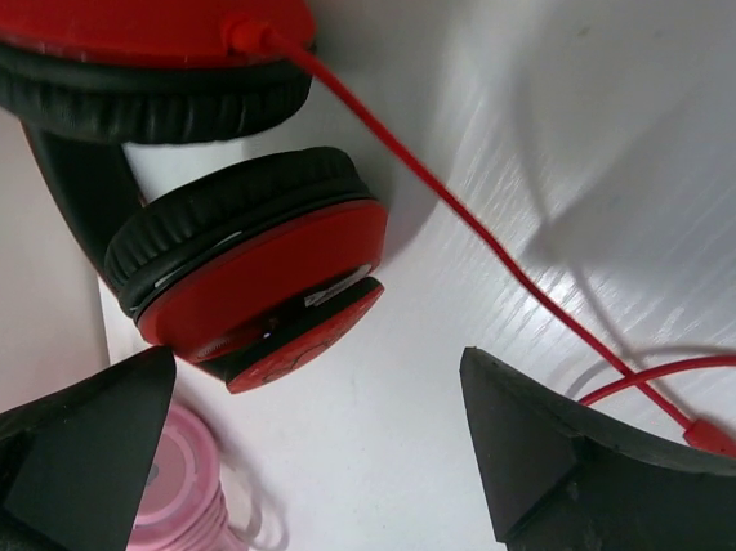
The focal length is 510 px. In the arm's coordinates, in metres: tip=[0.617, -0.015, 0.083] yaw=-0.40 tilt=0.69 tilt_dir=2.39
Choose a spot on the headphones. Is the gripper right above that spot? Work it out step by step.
Headphones: pixel (239, 270)
Where the gripper would land: (340, 335)
Gap right in the image ≈ -0.008 m
Gap up in the image ≈ 0.037 m
Image right, in the arm's axes = (cos(yaw), sin(yaw)) = (cos(-0.40), sin(-0.40)) = (0.921, -0.389)
Image up, in the arm's axes = (-sin(yaw), cos(yaw)) = (0.389, 0.921)
Move = gap right × image right + gap up × image up = -0.008 × (0.921, -0.389) + 0.037 × (0.389, 0.921) = (0.007, 0.037) m
New position = tip + move = (0.617, -0.015) + (0.007, 0.037) = (0.624, 0.022) m
Length of the move = √(0.007² + 0.037²) = 0.038 m
Lined up (within 0.02 m)? 0.038 ≥ 0.02, so no
